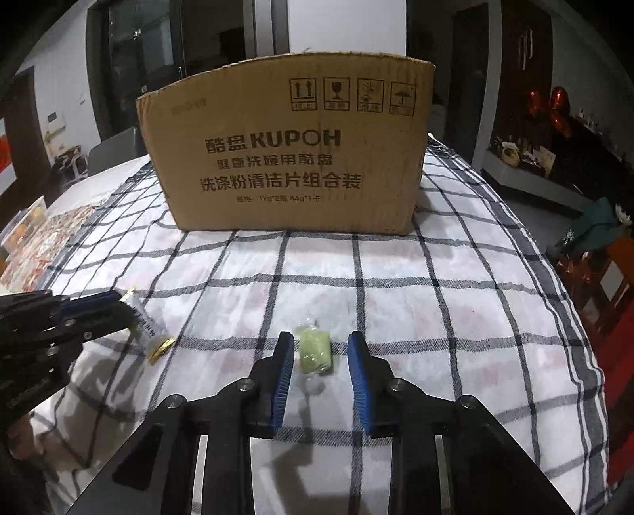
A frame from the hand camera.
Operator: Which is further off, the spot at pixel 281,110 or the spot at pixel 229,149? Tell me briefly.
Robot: Farther: the spot at pixel 229,149
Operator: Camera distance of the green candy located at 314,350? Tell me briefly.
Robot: The green candy located at 314,350 sits about 13.0 centimeters away.
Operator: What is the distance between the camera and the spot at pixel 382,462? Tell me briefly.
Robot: I'd estimate 9.1 centimeters.
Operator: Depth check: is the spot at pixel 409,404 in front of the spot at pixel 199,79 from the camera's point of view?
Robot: yes
